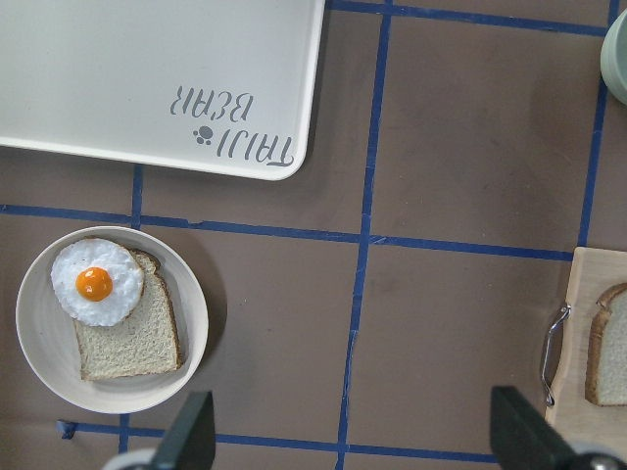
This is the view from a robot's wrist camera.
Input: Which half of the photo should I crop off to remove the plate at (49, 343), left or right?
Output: left
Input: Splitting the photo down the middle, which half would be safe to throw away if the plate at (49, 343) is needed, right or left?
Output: right
